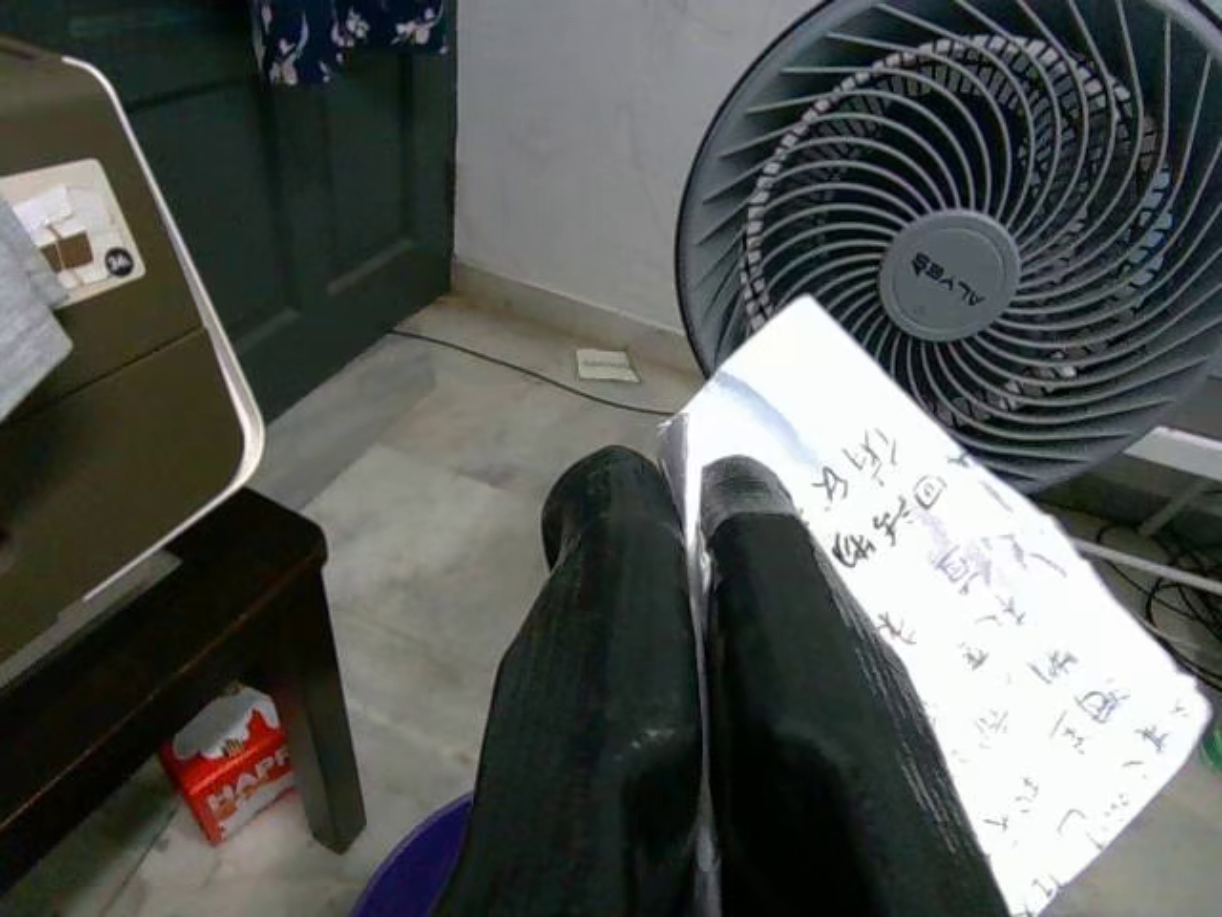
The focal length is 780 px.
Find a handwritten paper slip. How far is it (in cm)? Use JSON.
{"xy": [936, 650], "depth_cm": 10.4}
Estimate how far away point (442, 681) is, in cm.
92.1
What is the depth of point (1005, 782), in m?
0.10
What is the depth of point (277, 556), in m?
0.50
